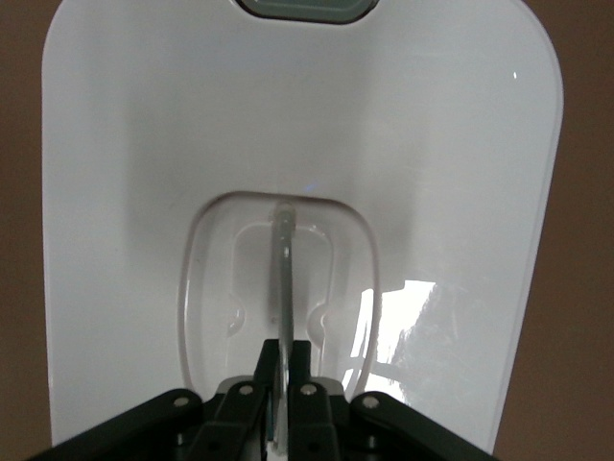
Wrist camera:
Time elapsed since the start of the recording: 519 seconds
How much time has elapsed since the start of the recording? 519 seconds
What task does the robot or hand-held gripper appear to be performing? The gripper appears to be grasping or placing a clear plastic item on a white board.
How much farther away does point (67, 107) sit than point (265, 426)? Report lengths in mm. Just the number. 45
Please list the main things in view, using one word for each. Board, plastic, gripper, surface
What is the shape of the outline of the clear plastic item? It is a rectangle with rounded corners.
